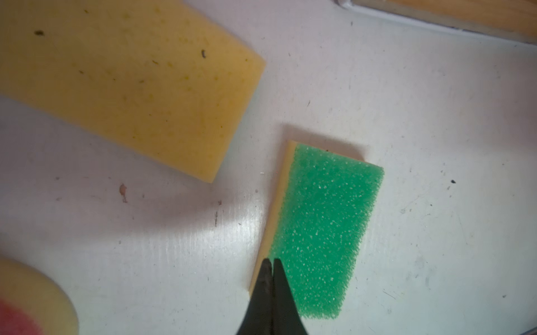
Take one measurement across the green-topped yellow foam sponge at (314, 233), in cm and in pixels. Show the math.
Real span: about 7.0 cm
Edges: (268, 220), (358, 246)
Span in pixels = sqrt((358 - 268)^2 + (246 - 220)^2) = 94 px
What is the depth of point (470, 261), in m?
0.206
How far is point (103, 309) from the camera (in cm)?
11.9
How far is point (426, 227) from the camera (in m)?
0.179
